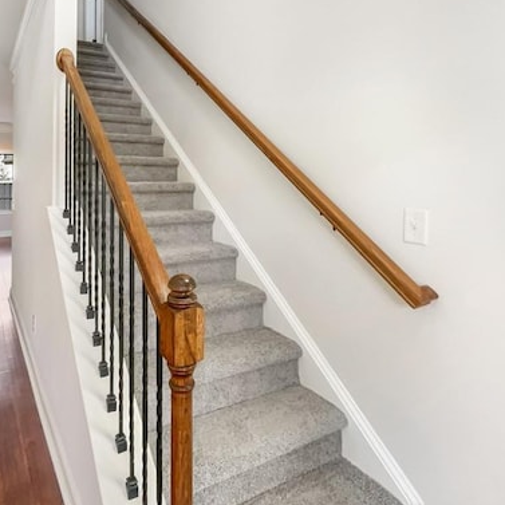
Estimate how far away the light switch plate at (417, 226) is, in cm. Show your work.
Opposite edges: (415, 208), (415, 244)
Physical span ≈ 12.4 cm
Apparent span = 244 − 208 = 36 px
Focal length ≈ 430 px
Depth = focal length × physical span ÷ apparent span = 430 × 12.4 ÷ 36 = 148.1 cm
